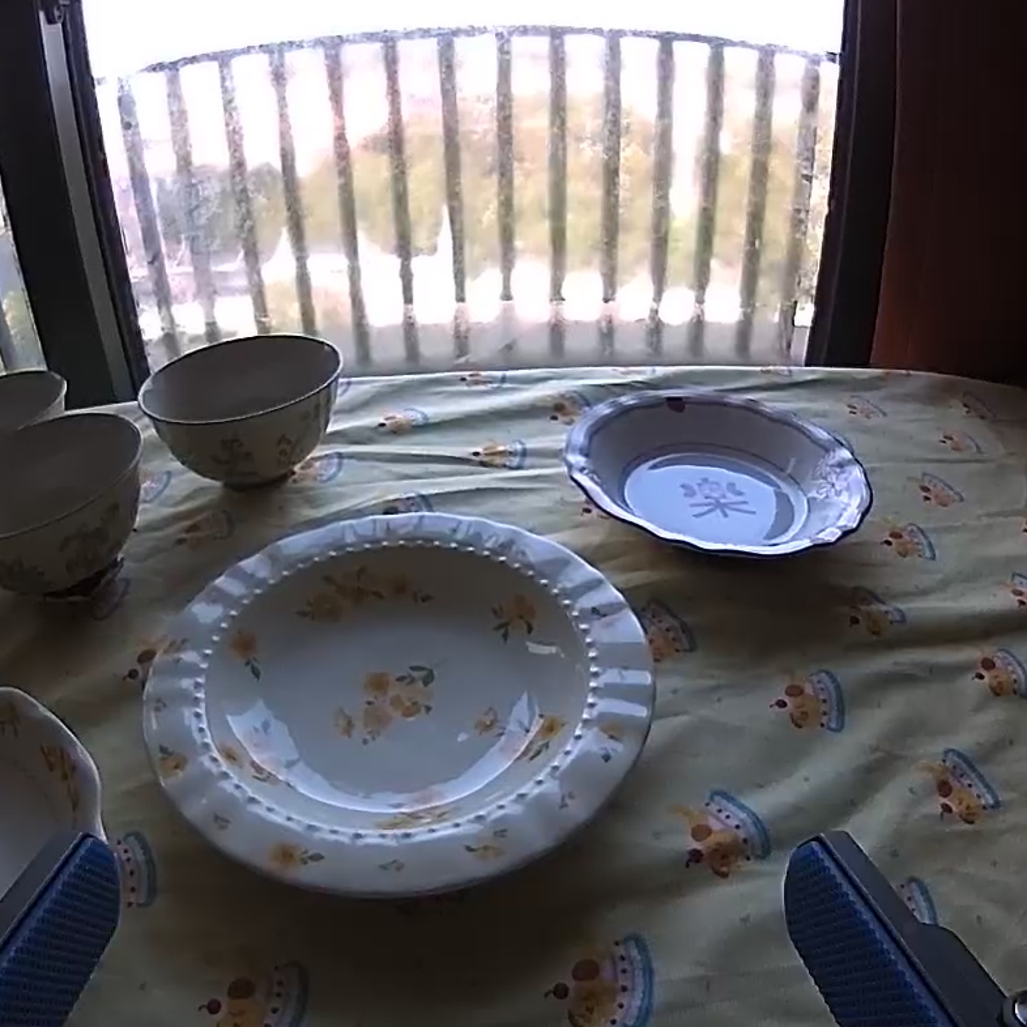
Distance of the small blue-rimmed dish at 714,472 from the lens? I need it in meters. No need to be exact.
About 0.47 m.
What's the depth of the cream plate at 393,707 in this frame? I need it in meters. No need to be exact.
About 0.34 m.
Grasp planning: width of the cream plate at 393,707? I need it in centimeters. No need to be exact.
About 20 cm.
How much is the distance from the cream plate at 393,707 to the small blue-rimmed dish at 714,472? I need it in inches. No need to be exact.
About 10 in.
